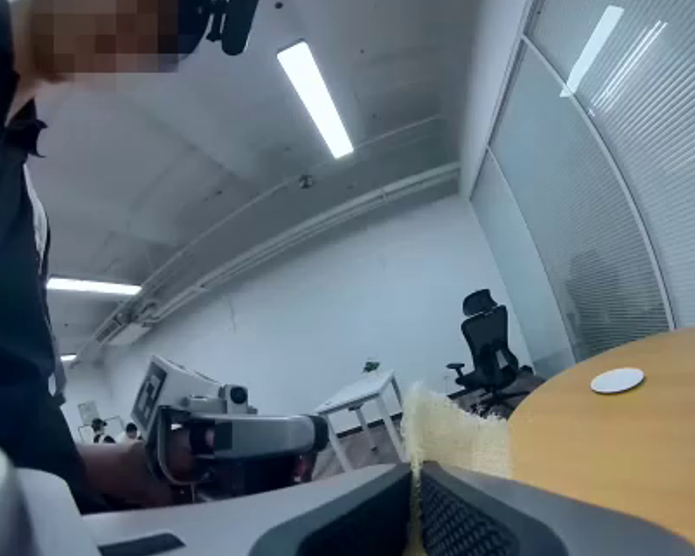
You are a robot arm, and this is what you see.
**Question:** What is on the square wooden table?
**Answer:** The table's edge is curved, not square; a white disc is on it.

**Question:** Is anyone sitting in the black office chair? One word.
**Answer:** No

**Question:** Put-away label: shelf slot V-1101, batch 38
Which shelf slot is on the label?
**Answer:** V-1101

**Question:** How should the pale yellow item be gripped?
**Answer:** Hold it with light, steady pressure, since it looks soft and could be squashed or torn.

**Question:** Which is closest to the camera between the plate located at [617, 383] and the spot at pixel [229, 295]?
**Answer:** The plate located at [617, 383]

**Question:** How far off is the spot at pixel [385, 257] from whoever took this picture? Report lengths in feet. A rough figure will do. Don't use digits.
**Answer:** Eleven feet

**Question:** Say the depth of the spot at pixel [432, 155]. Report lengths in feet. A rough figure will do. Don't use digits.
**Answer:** Eleven feet

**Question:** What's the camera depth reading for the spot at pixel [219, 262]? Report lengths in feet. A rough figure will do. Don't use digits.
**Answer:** Fourteen feet

